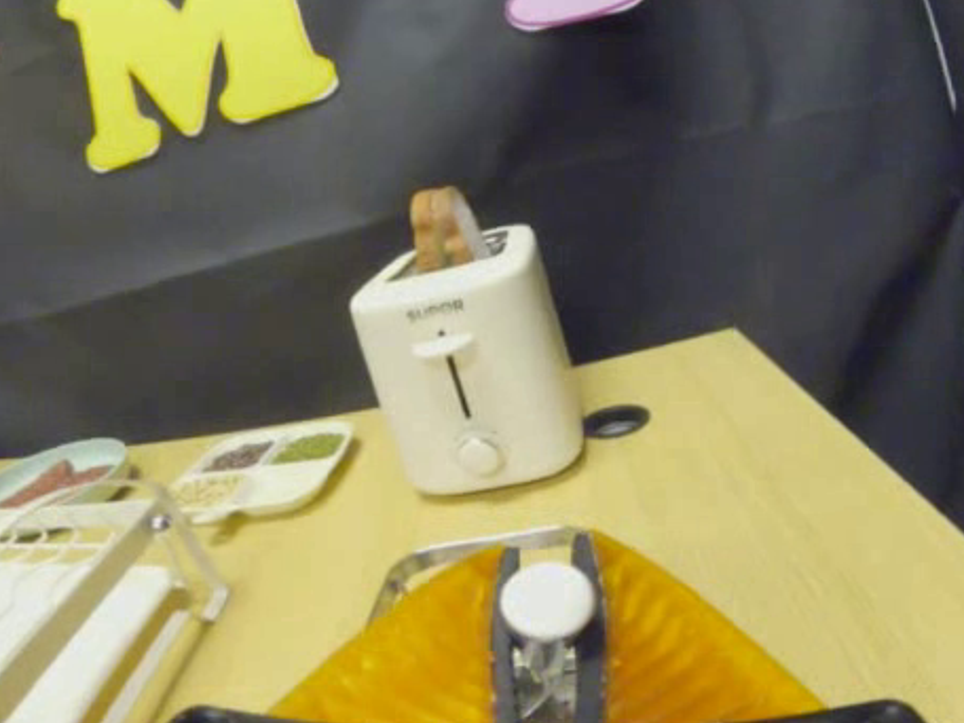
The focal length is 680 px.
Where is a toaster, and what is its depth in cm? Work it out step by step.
Pixel: (459, 322)
Edge pixels: (375, 392), (562, 339)
Size in pixels = sqrt((562 - 375)^2 + (392 - 339)^2) = 194 px
Real size ≈ 12.7 cm
Depth = focal length * real size / size in pixels = 680 * 12.7 / 194 = 44.5 cm
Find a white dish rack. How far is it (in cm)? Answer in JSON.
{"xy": [75, 603], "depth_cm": 22.4}
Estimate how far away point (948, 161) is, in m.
0.76
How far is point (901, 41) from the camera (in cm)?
73.9
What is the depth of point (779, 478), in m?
0.37
